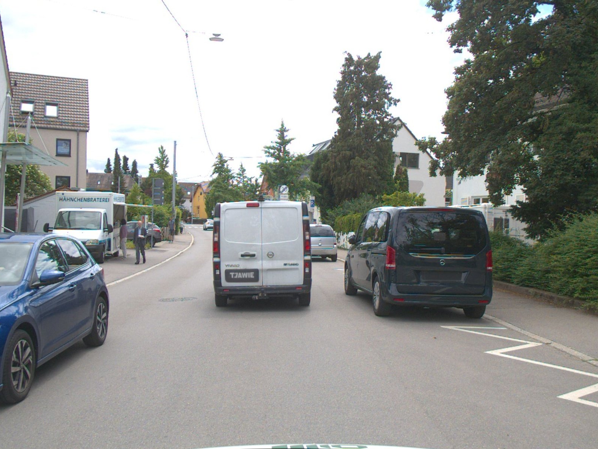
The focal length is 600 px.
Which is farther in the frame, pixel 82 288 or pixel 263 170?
pixel 263 170

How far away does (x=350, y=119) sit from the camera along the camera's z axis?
4583 centimetres

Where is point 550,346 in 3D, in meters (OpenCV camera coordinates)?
(3.33, 1.54, 8.06)

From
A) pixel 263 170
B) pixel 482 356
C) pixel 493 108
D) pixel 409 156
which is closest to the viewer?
pixel 482 356

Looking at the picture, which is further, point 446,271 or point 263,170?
point 263,170

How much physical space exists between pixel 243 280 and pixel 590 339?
5493 millimetres

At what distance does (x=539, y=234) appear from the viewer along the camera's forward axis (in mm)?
17063

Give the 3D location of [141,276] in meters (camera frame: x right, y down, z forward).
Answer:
(-5.11, 1.60, 19.43)

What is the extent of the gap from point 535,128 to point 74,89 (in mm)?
42987

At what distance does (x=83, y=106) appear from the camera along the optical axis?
49.3 m

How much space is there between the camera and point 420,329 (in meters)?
9.03

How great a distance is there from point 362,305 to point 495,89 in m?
6.63

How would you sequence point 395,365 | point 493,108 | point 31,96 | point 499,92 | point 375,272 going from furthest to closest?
1. point 31,96
2. point 493,108
3. point 499,92
4. point 375,272
5. point 395,365

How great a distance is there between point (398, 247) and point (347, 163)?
117 feet

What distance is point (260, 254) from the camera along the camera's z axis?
1066 centimetres

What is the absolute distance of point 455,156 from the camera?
1766cm

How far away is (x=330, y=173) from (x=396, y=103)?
716 centimetres

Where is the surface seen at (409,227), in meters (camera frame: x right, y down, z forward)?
(2.10, 0.05, 11.51)

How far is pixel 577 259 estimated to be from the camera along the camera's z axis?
1136 centimetres

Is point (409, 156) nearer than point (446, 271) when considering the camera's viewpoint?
No

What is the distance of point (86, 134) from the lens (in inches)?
1868

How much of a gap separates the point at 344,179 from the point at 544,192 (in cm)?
3093

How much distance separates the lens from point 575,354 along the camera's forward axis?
747 cm
